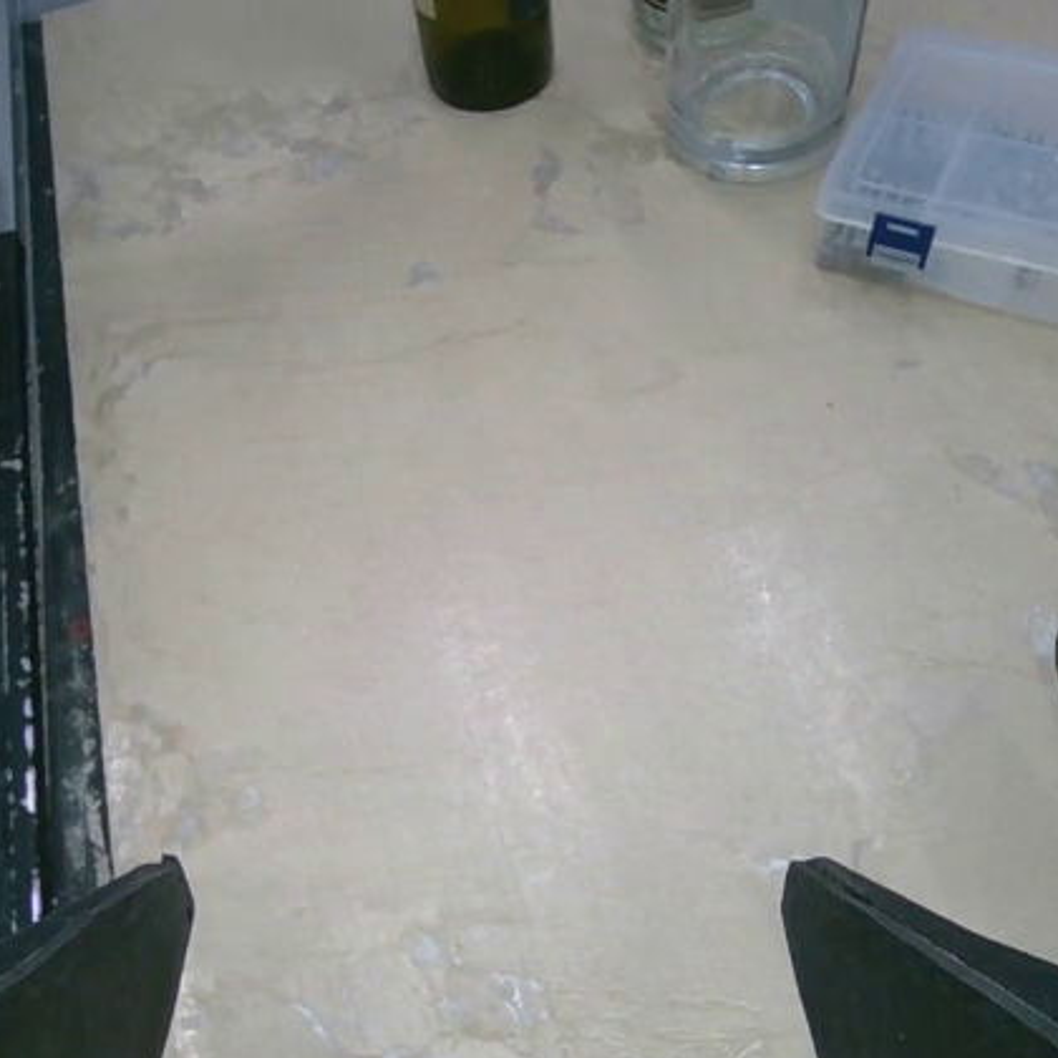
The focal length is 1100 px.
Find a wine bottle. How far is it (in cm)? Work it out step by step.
Pixel: (494, 61)
Edges: (424, 55), (552, 55)
Size in the image = 552 - 424 = 128 px
True size ≈ 7.0 cm
Depth = focal length · true size / size in the image = 1100 · 7.0 / 128 = 60.2 cm
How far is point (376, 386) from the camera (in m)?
0.508
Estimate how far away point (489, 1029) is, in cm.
35.7
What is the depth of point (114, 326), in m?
0.550
